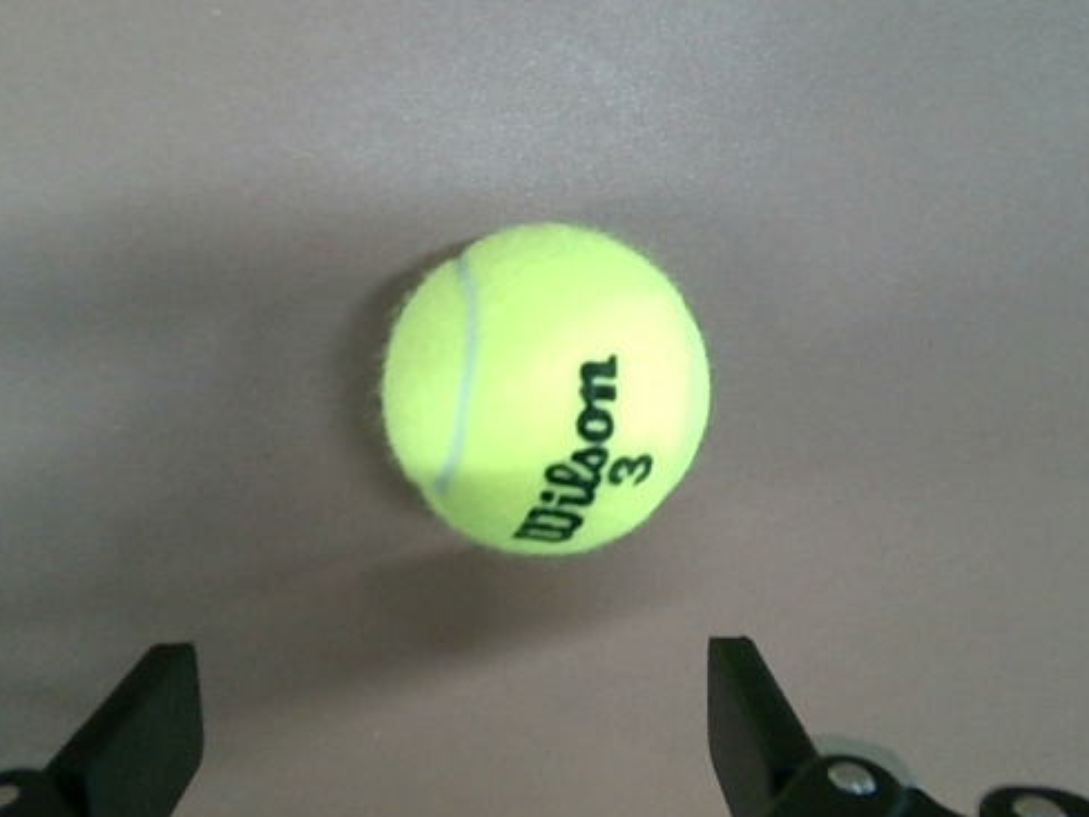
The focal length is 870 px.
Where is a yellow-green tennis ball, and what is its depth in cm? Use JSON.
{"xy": [543, 371], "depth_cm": 15.4}
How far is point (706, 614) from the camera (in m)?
0.232
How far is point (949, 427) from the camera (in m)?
0.233
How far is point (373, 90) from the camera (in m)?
0.201
